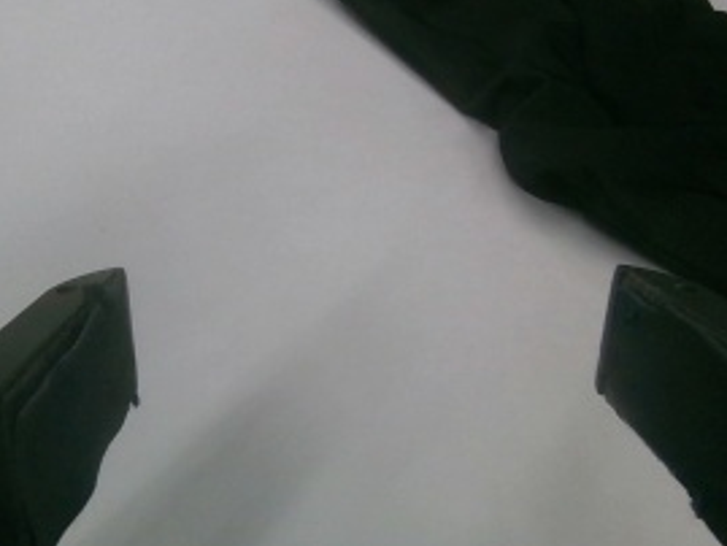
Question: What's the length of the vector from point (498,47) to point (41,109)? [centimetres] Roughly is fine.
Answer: About 19 centimetres apart.

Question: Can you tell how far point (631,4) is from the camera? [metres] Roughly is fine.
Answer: Looks like 0.29 metres.

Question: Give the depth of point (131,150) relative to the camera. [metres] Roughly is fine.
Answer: Roughly 0.19 metres.

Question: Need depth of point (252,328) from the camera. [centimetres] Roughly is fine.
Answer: 16 centimetres or so.

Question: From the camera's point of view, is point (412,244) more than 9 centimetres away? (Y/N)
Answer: Y

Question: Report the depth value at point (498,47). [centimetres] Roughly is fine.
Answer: It's about 26 centimetres away.

